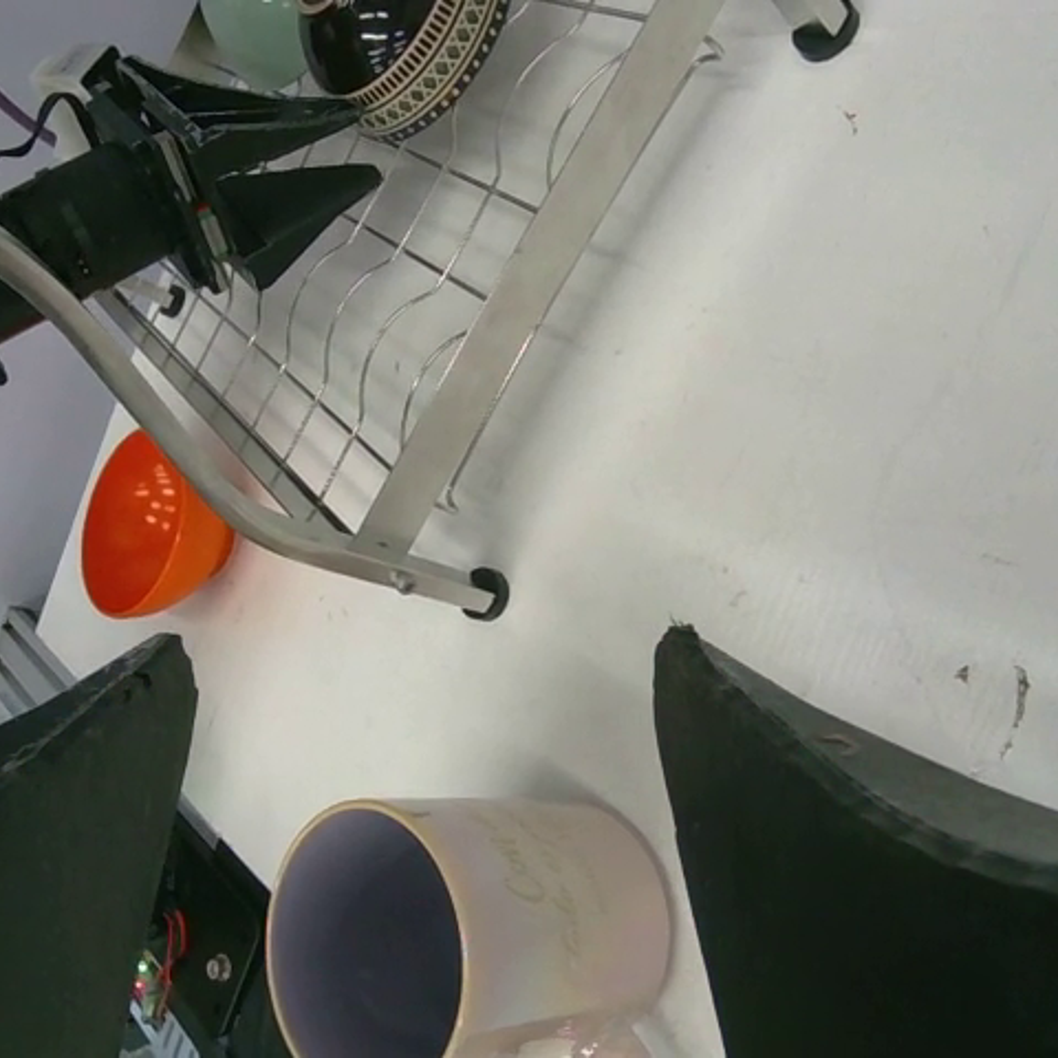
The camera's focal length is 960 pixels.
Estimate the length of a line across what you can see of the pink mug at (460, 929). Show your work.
Real span ≈ 13.7 cm
Edges: (267, 929), (668, 929)
Apparent span = 668 − 267 = 401 px
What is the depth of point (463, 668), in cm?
43.0
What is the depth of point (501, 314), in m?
0.363
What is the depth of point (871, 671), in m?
0.311
